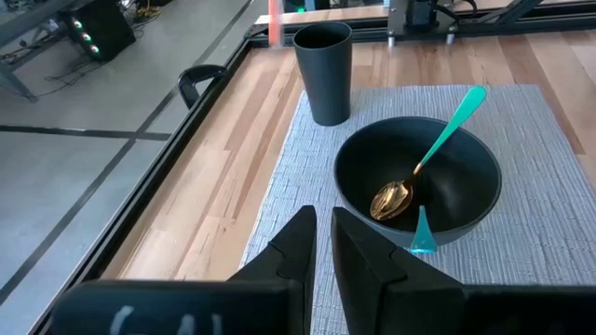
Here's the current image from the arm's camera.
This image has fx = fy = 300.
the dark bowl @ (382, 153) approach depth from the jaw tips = 253 mm
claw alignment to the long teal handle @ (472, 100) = Right: 169 mm, up: 18 mm
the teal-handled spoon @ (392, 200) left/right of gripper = Right
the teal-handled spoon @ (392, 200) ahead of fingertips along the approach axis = 212 mm
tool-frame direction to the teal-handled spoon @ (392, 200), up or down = Down
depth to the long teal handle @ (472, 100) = 313 mm
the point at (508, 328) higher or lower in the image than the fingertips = Lower
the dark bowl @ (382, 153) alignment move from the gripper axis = Right: 87 mm, down: 48 mm
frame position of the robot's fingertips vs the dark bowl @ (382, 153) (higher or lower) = Lower
